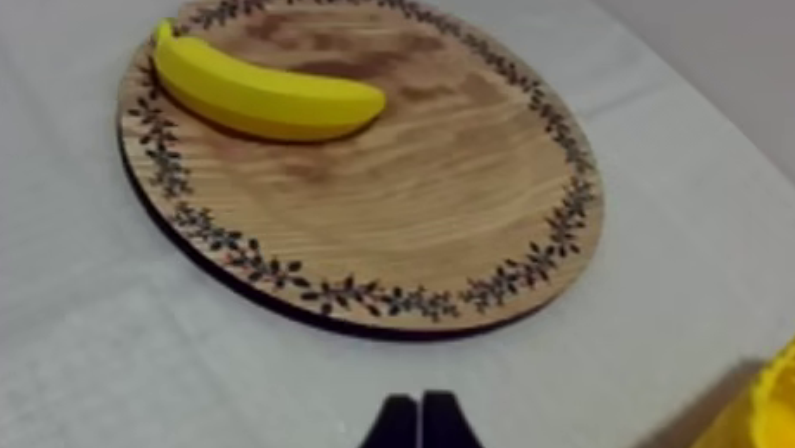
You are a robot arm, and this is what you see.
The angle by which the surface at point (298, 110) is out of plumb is 21 degrees.
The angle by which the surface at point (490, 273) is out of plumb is 81 degrees.
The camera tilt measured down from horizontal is 46 degrees.
